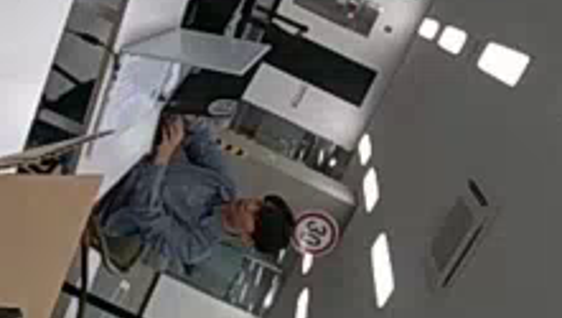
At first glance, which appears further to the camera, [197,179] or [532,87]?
[532,87]

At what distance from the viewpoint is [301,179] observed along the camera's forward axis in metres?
8.390

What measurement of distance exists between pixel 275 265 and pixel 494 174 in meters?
7.078

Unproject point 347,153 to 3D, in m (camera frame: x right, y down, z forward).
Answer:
(1.201, -0.099, 10.091)

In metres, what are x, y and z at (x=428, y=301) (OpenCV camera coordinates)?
(1.146, 1.109, 4.332)

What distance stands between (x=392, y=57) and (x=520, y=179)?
6024 millimetres

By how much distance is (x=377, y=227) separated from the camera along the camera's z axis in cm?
657.3

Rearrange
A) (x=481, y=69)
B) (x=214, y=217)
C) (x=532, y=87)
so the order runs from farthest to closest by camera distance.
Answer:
(x=481, y=69), (x=532, y=87), (x=214, y=217)

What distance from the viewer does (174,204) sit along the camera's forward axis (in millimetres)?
2019

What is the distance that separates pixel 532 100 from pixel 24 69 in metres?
4.152

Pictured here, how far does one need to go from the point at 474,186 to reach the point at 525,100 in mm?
771

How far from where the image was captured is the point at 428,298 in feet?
14.259

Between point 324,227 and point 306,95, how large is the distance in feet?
15.714

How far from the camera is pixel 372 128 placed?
9.442 metres

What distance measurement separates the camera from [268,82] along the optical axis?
999.8 centimetres

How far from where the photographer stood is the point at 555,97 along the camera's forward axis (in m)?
3.760

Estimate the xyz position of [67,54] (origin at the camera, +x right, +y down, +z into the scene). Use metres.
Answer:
(-1.022, -0.500, 2.598)

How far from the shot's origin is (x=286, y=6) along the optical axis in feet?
31.273

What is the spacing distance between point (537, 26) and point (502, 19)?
99.6 cm

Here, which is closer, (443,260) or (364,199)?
(443,260)

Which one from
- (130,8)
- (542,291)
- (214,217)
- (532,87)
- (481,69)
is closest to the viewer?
(130,8)

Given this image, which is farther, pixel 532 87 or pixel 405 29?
pixel 405 29

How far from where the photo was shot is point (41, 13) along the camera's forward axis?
0.482 meters
